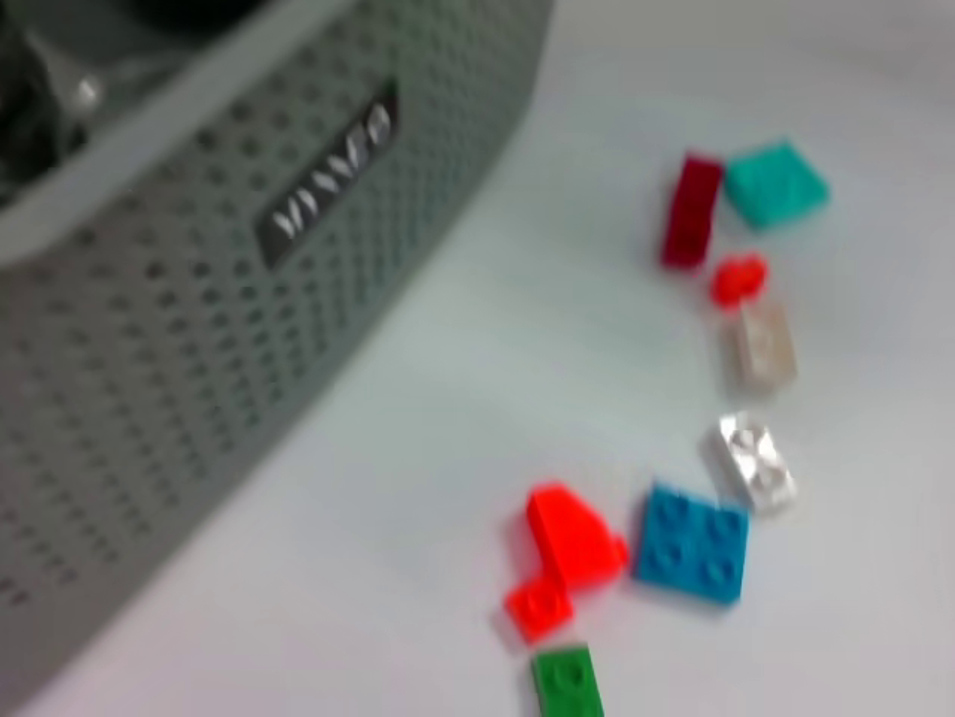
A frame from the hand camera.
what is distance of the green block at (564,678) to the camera 25.6 centimeters, roughly.
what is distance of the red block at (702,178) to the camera 36.0 centimeters, roughly.
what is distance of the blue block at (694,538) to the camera 27.9 centimeters, roughly.
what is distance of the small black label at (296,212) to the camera 21.9 centimeters, roughly.
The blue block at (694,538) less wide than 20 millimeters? No
